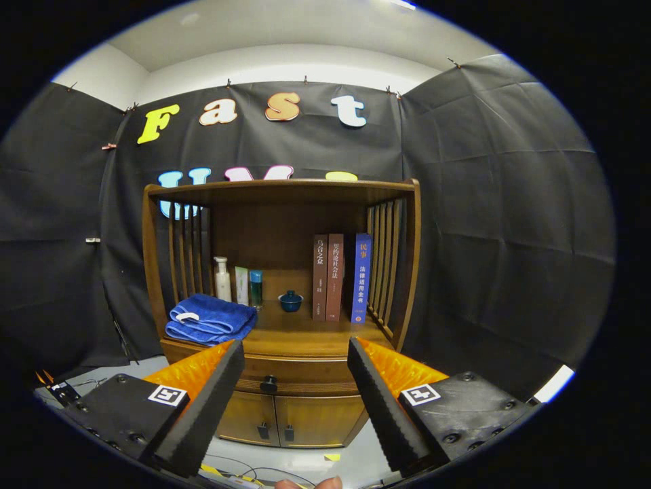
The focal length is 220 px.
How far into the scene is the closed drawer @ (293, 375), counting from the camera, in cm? 38.5 cm
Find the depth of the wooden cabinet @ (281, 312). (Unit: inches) 25.0 in
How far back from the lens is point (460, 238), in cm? 82.5 cm
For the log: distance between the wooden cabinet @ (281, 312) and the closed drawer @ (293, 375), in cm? 27.2 cm
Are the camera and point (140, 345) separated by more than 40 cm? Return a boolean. true
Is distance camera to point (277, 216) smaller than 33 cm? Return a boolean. false
